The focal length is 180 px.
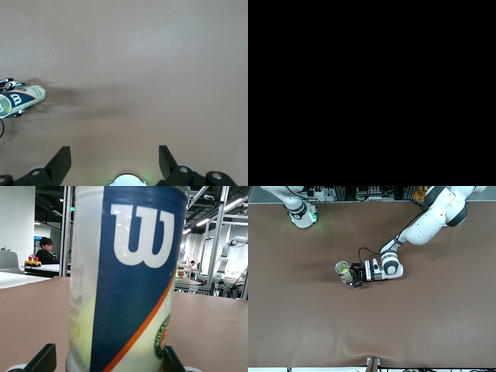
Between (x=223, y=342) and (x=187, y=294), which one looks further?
(x=187, y=294)

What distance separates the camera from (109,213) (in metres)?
0.09

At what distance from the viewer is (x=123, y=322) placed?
101mm

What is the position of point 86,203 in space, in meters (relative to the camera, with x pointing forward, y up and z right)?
(0.099, 0.041, -0.020)

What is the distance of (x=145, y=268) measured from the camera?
9.9cm

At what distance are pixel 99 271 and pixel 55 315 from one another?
0.43 m

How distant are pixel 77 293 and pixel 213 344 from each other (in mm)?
401

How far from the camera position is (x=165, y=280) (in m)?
0.11

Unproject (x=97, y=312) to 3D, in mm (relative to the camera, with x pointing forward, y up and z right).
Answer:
(101, -19, -15)

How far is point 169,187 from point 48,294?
0.70 metres

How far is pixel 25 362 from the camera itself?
0.26 m

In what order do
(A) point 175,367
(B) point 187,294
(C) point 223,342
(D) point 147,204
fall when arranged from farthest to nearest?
1. (B) point 187,294
2. (C) point 223,342
3. (A) point 175,367
4. (D) point 147,204

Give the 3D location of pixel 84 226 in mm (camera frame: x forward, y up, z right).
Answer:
(100, 29, -22)

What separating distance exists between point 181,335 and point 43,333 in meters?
0.32

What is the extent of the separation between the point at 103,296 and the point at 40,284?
88.4cm

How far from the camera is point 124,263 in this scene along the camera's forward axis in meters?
0.10

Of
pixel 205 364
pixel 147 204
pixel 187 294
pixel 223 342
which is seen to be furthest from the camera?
pixel 187 294

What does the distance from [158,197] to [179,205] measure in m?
0.01

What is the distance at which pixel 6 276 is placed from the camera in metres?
1.02

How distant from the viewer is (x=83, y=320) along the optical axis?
0.10 metres

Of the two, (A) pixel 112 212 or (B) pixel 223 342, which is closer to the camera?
(A) pixel 112 212

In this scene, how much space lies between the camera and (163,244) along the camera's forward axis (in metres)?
0.10
